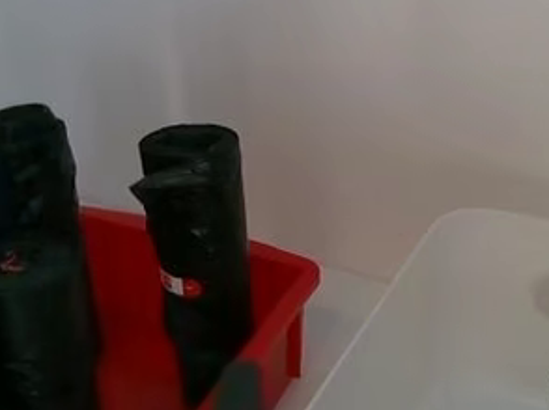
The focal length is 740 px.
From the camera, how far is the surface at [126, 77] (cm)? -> 56.2
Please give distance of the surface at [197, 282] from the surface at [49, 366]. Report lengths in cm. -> 11.0
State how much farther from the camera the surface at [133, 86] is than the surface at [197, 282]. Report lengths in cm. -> 18.1
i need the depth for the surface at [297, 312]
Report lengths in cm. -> 40.9
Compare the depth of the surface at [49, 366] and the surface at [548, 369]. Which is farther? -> surface at [548, 369]
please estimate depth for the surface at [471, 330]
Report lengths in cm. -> 42.1
